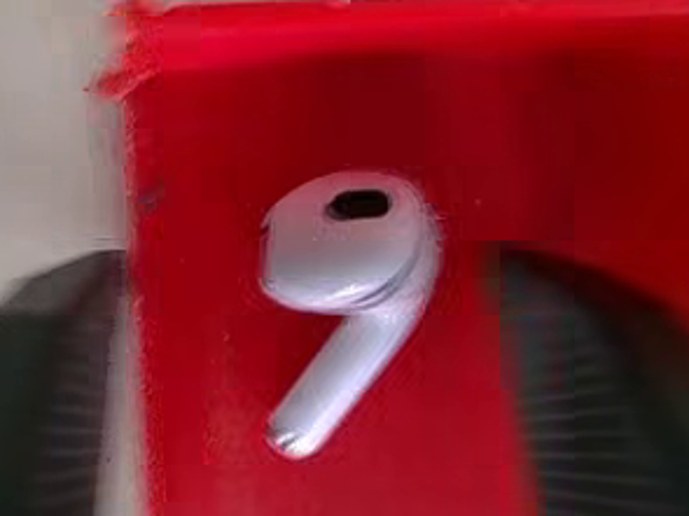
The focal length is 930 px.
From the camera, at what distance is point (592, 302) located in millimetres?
83

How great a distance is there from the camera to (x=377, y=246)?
3.97 inches

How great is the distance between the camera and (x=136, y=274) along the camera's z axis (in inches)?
4.33

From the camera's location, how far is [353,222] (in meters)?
0.103
